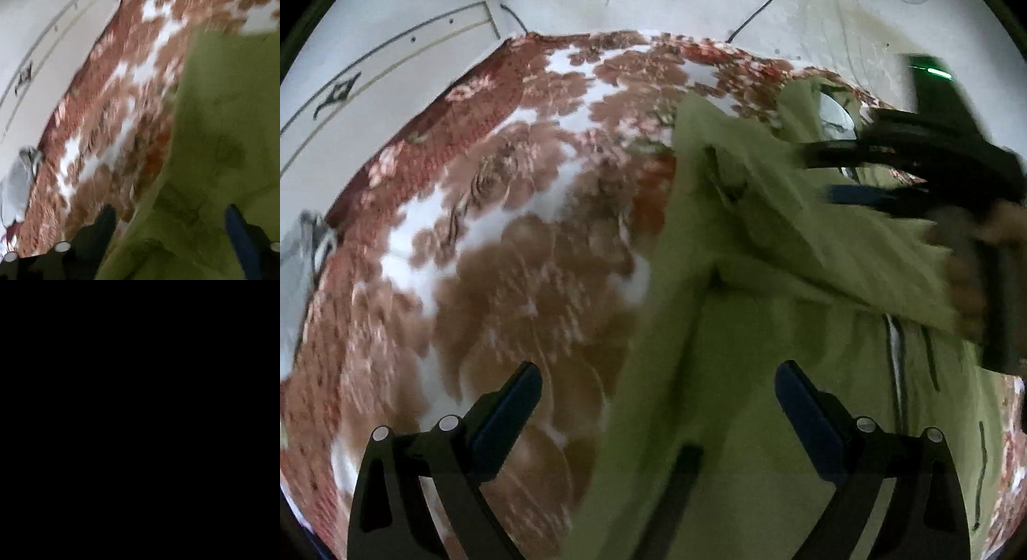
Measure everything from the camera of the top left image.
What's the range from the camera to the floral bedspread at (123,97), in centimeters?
42.0 centimeters.
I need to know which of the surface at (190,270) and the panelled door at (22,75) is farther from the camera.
The panelled door at (22,75).
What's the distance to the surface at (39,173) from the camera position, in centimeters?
59.6 centimeters.
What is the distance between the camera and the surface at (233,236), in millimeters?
84 millimeters.
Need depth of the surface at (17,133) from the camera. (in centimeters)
73.9 centimeters.
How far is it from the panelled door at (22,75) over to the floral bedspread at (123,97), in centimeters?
61.4 centimeters.
